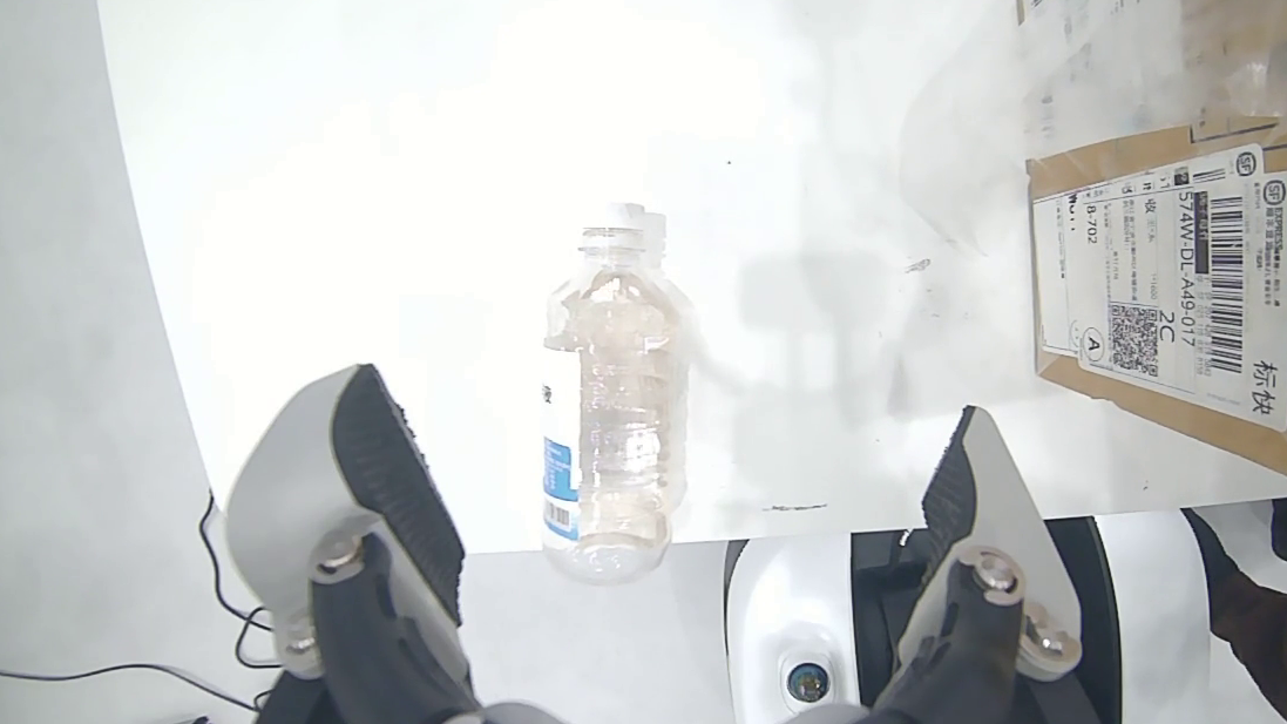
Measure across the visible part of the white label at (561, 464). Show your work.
Real size ≈ 8.9 cm
Opposite edges: (561, 351), (561, 539)
Size in pixels = 539 - 351 = 188 px
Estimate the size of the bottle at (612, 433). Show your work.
Real size ≈ 19.0 cm
Opposite edges: (612, 204), (612, 582)
Size in pixels = 582 - 204 = 378 px
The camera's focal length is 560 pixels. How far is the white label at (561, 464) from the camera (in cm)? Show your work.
Distance from the camera = focal length * real size / size in pixels = 560 * 8.9 / 188 = 26.5 cm
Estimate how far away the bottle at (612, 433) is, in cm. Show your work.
Distance from the camera = focal length * real size / size in pixels = 560 * 19.0 / 378 = 28.1 cm
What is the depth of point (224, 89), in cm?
29.4
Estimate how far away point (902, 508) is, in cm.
31.4
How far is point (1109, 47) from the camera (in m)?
0.216
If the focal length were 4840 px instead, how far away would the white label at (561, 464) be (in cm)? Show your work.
Distance from the camera = focal length * real size / size in pixels = 4840 * 8.9 / 188 = 229.1 cm
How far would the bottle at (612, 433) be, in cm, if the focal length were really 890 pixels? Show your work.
Distance from the camera = focal length * real size / size in pixels = 890 * 19.0 / 378 = 44.7 cm
